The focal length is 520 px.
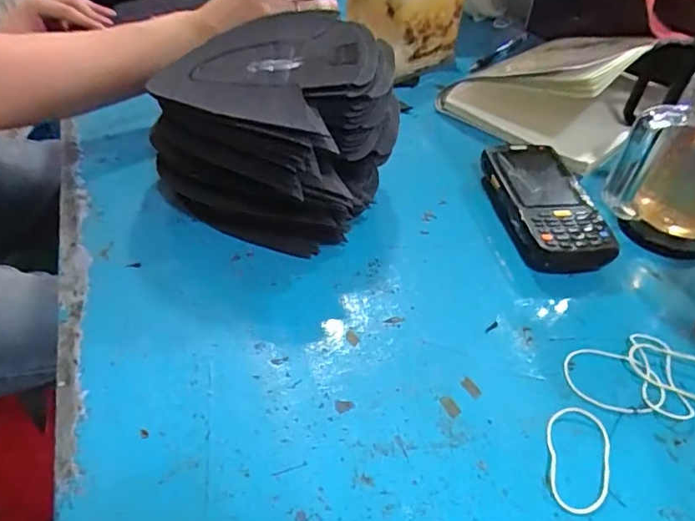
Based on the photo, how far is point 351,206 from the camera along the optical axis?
375mm

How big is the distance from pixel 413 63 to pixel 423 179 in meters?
0.258

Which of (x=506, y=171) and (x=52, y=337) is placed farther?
(x=52, y=337)

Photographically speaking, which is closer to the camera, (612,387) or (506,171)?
(612,387)

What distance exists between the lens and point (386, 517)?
10.60 inches

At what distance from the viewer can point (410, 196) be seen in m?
0.477

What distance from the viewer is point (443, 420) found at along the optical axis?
31.7 cm

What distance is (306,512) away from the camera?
268 mm

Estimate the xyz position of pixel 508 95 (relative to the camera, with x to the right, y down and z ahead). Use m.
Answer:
(0.178, -0.182, 0.596)

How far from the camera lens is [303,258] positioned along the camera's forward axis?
0.410 m

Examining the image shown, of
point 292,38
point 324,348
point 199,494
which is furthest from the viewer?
point 292,38

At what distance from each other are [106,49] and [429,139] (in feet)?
1.088

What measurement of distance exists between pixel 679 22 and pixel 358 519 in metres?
0.783

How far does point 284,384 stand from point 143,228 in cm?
19.0

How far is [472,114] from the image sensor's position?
2.009 feet

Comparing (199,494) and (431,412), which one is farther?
(431,412)

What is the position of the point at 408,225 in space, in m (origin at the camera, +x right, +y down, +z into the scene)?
(0.052, -0.030, 0.453)

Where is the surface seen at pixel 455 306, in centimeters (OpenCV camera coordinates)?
(7.9, 3.4, 38.7)

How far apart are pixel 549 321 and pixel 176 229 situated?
0.972 ft

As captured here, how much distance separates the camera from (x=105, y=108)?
1.751 feet

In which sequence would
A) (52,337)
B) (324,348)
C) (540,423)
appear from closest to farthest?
1. (540,423)
2. (324,348)
3. (52,337)

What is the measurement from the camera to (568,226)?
42.6cm

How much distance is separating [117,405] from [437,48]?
1.988ft
